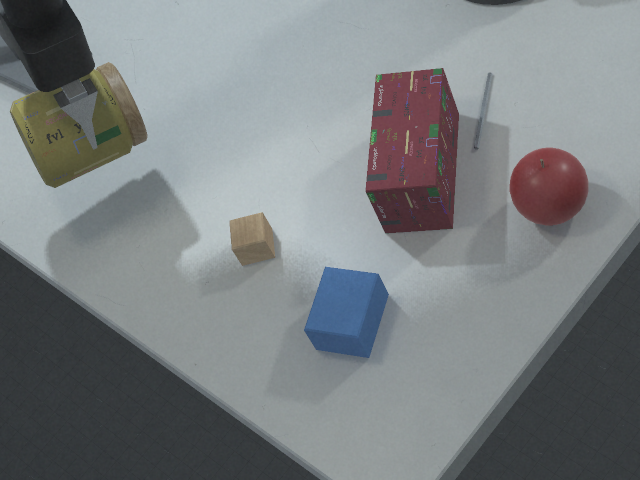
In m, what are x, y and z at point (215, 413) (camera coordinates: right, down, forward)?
(-0.157, 0.260, 2.207)

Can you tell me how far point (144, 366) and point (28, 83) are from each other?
849mm

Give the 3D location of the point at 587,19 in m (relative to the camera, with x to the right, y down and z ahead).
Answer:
(0.250, -0.206, 1.376)

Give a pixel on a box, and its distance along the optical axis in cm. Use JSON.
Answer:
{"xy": [413, 151], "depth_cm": 126.5}

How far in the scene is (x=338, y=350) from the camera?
1259 millimetres

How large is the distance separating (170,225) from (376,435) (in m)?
0.310

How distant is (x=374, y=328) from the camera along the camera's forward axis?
1257 mm

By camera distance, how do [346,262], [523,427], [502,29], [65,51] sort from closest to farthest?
[65,51] → [346,262] → [502,29] → [523,427]

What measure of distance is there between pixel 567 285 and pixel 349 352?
0.193m

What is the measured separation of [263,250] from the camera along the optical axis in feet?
4.341

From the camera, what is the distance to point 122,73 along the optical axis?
59.37 inches

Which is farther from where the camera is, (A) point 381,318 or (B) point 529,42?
(B) point 529,42

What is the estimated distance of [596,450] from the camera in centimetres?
200.9

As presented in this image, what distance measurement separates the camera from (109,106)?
129.0 cm

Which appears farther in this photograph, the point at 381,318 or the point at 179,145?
the point at 179,145

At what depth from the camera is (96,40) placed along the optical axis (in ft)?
5.062

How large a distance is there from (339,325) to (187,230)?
0.219 meters

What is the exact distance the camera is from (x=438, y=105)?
1283 mm
